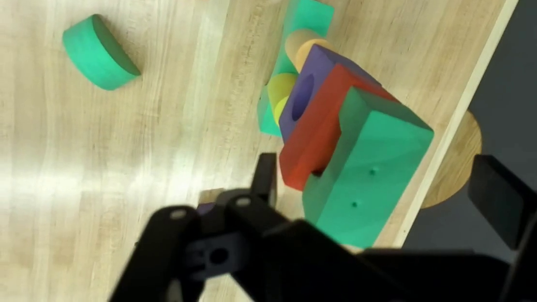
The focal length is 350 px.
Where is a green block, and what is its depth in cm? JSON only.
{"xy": [351, 194], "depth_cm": 18.1}
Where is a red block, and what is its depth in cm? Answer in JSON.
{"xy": [308, 148], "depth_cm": 20.7}
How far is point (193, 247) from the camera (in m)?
0.103
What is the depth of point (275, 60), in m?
0.448
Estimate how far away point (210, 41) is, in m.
0.426
